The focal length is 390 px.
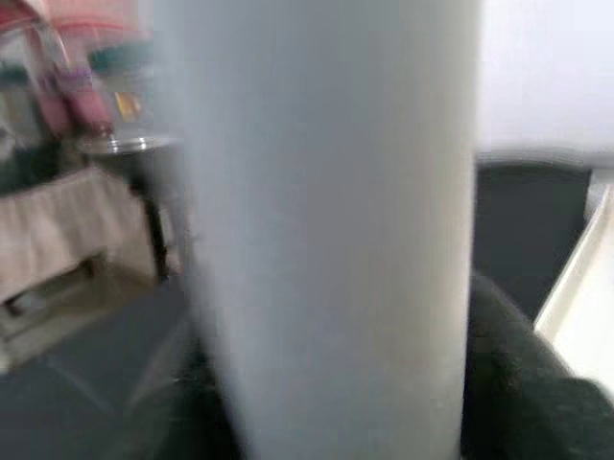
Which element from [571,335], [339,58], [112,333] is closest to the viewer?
[339,58]

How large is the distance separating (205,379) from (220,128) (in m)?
0.039

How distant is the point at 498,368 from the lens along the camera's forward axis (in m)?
0.060

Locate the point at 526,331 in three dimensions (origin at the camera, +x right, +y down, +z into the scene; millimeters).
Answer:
(37, 17, 65)

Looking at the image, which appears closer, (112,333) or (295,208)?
(295,208)

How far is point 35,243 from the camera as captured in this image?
2.986 feet

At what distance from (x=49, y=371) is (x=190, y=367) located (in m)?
0.340

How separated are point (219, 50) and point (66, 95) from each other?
1.010 m

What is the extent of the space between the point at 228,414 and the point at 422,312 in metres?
0.035

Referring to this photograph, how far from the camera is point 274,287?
56 mm

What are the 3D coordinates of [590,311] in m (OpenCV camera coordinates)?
(0.165, 0.048, 0.222)

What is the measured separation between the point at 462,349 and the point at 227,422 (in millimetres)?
40

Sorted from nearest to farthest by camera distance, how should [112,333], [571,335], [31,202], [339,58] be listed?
[339,58]
[571,335]
[112,333]
[31,202]

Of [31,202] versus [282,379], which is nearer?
[282,379]

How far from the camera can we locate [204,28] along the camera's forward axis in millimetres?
45

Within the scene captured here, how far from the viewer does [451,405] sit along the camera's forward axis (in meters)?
0.060

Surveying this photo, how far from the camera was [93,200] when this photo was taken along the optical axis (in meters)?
0.954

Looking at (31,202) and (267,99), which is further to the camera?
(31,202)

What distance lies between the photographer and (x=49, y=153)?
883 mm

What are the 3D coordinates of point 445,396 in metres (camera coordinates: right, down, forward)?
(0.022, 0.026, 0.059)

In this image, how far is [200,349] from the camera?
0.216 ft

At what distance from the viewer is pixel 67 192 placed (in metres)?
0.919
